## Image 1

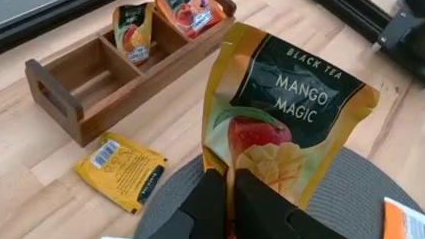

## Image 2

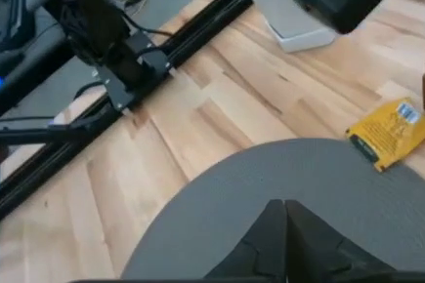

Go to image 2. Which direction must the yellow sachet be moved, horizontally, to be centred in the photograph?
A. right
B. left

B.

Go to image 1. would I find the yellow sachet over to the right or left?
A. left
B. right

A.

